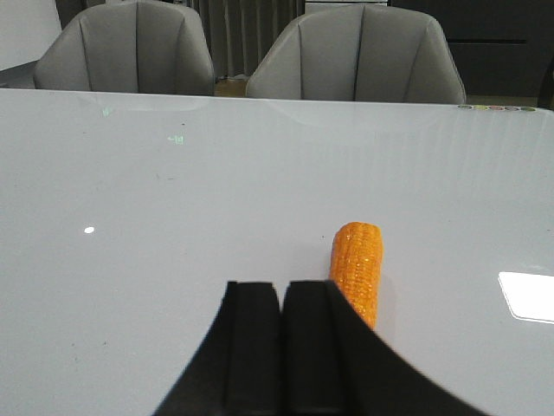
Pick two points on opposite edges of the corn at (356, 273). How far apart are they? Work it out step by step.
Actual size ≈ 3.9 cm
Opposite edges: (330, 271), (380, 276)
Size in pixels = √((380 - 330)² + (276 - 271)²) = 50 px
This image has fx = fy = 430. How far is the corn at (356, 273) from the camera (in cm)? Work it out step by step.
Distance = focal length × actual size / size in pixels = 430 × 3.9 / 50 = 33.5 cm
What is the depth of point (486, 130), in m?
0.711
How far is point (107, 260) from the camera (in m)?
0.412
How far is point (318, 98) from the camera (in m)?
1.019
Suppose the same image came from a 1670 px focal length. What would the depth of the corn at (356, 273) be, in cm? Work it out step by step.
Distance = focal length × actual size / size in pixels = 1670 × 3.9 / 50 = 130.3 cm
